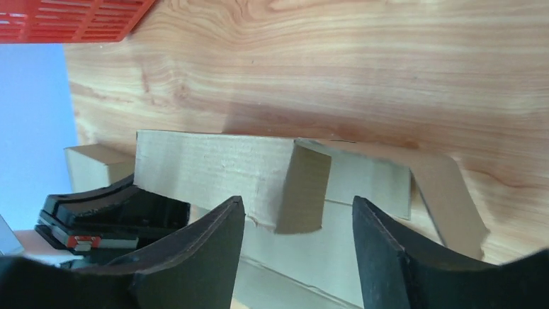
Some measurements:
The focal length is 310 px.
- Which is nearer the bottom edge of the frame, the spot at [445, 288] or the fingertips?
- the spot at [445, 288]
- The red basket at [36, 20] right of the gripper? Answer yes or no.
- no
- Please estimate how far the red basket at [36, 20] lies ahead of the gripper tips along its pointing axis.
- 232mm
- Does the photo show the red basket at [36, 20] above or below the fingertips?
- above
